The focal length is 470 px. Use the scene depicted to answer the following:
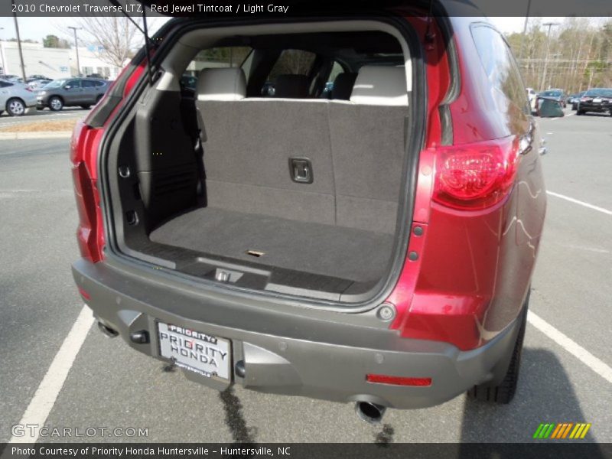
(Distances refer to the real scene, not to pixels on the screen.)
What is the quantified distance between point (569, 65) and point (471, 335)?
213ft

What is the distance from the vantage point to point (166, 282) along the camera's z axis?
2.01 meters

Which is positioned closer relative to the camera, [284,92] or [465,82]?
[465,82]

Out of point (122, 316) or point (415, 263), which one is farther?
point (122, 316)

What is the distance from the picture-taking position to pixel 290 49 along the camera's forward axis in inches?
165

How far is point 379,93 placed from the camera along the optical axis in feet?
7.11

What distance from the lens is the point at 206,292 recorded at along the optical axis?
1915mm

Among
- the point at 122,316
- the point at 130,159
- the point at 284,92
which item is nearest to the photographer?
the point at 122,316

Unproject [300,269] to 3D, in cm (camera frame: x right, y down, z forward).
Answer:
(-3, 18, 210)

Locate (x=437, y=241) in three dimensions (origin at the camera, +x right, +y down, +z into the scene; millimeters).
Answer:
(434, 39, 1560)

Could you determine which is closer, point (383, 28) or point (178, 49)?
point (383, 28)

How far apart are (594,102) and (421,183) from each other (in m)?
29.4

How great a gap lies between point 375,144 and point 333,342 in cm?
117

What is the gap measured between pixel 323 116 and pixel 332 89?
179 cm

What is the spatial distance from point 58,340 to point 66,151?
27.6ft

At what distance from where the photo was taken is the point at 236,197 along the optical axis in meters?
2.94

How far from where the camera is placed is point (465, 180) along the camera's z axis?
1513 mm

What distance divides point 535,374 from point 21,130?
14101 millimetres

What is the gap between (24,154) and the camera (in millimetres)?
9602

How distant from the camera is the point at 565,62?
182ft

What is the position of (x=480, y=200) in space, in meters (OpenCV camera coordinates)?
(0.56, -0.09, 1.52)

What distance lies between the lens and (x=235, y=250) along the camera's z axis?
7.71 ft

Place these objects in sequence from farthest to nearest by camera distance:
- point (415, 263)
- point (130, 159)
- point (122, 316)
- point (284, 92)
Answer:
1. point (284, 92)
2. point (130, 159)
3. point (122, 316)
4. point (415, 263)
